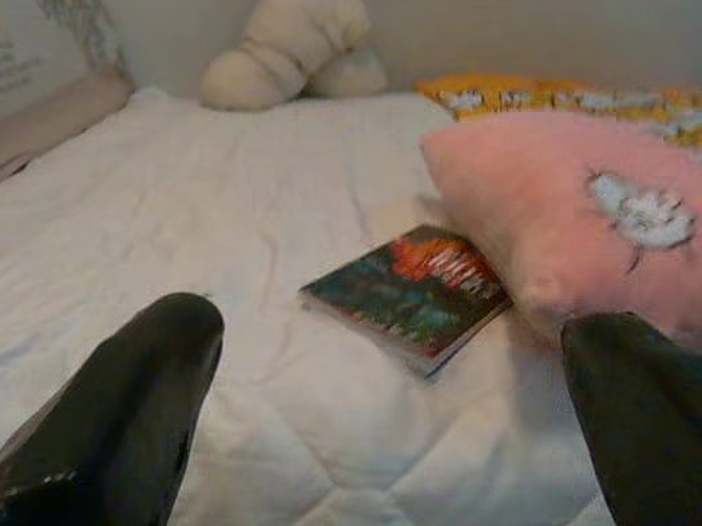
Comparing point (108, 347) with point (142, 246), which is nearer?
point (108, 347)

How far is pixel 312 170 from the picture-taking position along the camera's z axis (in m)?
0.841

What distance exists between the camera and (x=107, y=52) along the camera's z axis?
52.49 inches

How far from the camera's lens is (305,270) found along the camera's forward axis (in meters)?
0.554

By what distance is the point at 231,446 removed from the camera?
37.6cm

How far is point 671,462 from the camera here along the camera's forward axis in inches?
2.74

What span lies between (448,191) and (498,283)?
12.0 cm

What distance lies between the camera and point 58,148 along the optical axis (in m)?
0.950

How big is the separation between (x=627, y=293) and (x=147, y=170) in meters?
0.716

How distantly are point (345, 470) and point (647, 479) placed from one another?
0.324 meters

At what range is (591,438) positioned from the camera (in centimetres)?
9.1

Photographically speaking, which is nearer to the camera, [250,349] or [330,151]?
[250,349]

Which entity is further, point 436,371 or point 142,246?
point 142,246

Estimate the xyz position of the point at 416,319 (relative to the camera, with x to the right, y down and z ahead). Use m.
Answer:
(0.056, 0.049, 0.466)

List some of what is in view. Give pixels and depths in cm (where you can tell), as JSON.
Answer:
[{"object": "cream stuffed toy", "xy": [286, 43]}, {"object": "book", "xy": [412, 291], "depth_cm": 50.5}]

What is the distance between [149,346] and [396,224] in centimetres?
58.9

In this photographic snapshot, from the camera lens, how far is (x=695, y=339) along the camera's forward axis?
37.3 cm

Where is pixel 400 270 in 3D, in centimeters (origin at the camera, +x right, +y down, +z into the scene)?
(4.9, 0.8, 54.1)
